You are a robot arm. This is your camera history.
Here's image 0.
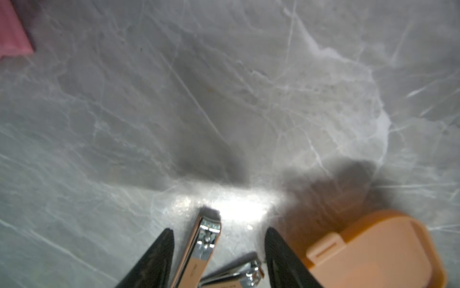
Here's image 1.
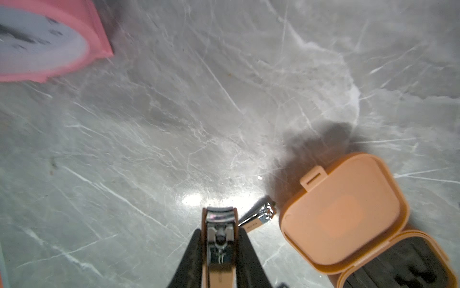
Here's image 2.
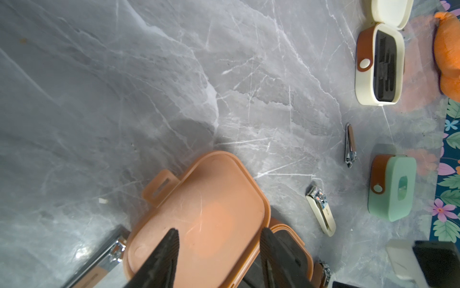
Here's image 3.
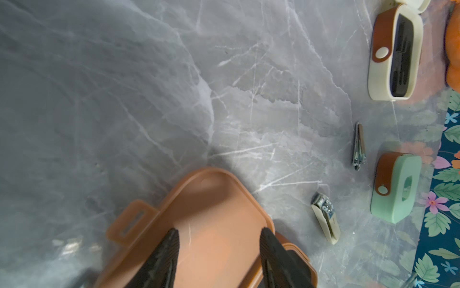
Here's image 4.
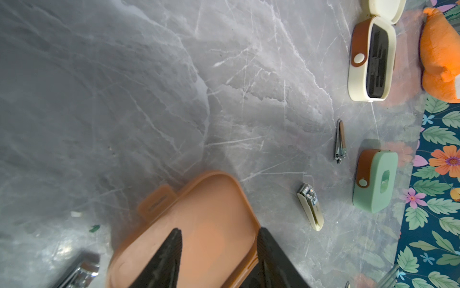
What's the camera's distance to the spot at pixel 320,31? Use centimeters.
19.5
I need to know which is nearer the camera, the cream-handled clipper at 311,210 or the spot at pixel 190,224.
spot at pixel 190,224
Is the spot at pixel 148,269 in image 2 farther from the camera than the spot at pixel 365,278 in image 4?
no
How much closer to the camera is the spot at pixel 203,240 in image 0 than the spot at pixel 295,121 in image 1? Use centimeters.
3.5
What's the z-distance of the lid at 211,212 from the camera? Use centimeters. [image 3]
11.8
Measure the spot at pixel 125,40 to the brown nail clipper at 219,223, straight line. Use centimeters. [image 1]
16.2
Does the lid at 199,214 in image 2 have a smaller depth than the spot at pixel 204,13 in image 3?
no
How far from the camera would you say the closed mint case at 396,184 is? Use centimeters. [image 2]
27.5
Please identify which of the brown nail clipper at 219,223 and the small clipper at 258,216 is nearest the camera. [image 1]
brown nail clipper
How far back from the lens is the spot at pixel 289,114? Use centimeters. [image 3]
15.3
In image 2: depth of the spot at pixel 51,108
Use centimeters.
10.0
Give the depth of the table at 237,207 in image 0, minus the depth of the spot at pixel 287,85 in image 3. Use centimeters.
-2.6
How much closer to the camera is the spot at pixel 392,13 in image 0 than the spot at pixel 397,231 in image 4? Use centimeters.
40.7
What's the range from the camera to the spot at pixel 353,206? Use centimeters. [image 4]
31.3
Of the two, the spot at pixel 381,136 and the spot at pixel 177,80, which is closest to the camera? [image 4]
spot at pixel 177,80
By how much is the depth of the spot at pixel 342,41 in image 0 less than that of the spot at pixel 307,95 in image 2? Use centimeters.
10.1
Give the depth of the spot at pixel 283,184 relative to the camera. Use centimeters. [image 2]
19.2
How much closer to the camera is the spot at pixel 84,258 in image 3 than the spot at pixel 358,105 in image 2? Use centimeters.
16.5
